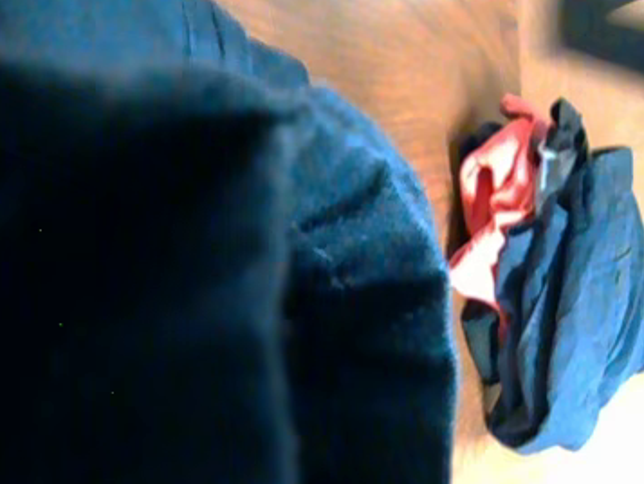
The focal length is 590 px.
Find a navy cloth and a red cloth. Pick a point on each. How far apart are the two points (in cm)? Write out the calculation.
Navy cloth: at (576, 345), depth ≈ 48.4 cm
Red cloth: at (500, 165), depth ≈ 49.0 cm
Offset across the image ≈ 16.3 cm
Depth offset = 49.0 - 48.4 = 0.6 cm
Total distance = √(offset across the image² + depth offset²) = √(16.3² + 0.6²) = 16.3 cm
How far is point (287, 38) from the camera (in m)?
0.31
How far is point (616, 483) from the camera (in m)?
0.69
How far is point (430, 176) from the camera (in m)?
0.47
